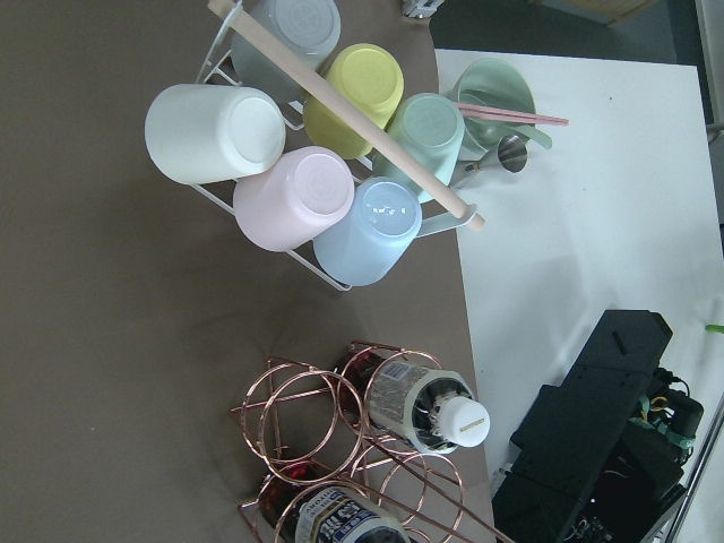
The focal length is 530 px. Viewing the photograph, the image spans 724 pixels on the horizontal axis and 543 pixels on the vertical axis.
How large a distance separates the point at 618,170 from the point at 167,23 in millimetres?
740

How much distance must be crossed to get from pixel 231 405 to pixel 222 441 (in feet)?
0.106

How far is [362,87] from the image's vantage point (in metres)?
0.369

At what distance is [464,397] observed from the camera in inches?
15.66

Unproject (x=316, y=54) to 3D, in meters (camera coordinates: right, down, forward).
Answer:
(-0.031, -0.147, 0.351)

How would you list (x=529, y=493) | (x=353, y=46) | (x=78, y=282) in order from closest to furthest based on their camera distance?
(x=353, y=46), (x=78, y=282), (x=529, y=493)

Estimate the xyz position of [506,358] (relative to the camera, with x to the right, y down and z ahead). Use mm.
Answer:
(203, 118, 745)

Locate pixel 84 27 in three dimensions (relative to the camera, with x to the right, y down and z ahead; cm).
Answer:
(-23.1, -20.5, 43.6)

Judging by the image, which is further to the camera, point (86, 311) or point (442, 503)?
point (442, 503)

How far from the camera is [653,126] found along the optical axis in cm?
93.8

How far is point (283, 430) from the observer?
1.641 feet

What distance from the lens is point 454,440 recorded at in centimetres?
38.4

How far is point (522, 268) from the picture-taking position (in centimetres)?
77.6

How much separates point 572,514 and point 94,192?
586mm

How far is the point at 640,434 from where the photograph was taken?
2.257 ft

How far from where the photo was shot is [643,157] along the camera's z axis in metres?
0.920

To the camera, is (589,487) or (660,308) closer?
(589,487)

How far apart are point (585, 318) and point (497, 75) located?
1.294 ft

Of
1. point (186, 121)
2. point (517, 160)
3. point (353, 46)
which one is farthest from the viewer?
point (517, 160)

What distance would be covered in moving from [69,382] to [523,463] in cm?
53.4

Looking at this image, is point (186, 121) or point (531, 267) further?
point (531, 267)

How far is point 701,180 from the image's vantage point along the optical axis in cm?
99.8

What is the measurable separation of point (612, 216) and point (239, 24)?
2.432 feet
